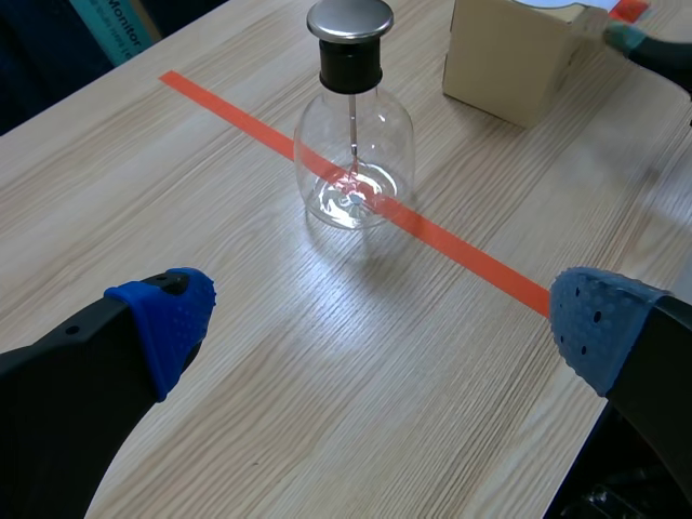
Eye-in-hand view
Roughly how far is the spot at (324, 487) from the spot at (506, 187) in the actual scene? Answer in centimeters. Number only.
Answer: 27.0
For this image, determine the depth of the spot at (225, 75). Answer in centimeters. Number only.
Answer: 47.3
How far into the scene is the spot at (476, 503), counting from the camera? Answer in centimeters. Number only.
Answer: 24.3
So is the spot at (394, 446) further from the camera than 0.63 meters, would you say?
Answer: no
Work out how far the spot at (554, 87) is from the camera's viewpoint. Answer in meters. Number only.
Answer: 0.373
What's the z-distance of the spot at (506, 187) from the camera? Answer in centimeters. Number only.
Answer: 35.9
